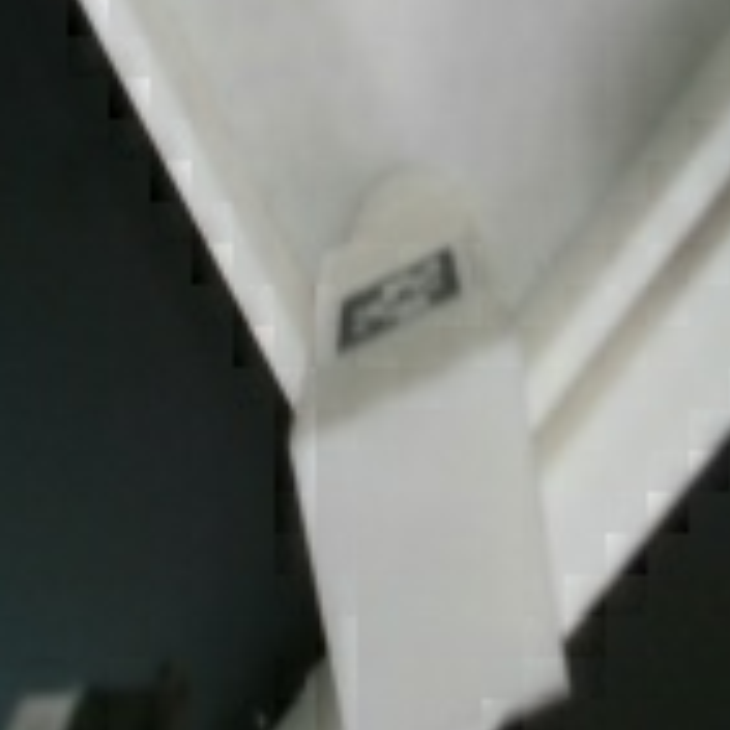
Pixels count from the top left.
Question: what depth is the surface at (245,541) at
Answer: It's roughly 210 millimetres from the lens.

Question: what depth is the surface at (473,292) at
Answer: It's roughly 124 millimetres from the lens.

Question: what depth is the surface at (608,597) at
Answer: It's roughly 209 millimetres from the lens.

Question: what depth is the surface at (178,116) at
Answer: It's roughly 162 millimetres from the lens.

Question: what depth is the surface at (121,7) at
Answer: It's roughly 159 millimetres from the lens.

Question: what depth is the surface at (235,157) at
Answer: It's roughly 183 millimetres from the lens.

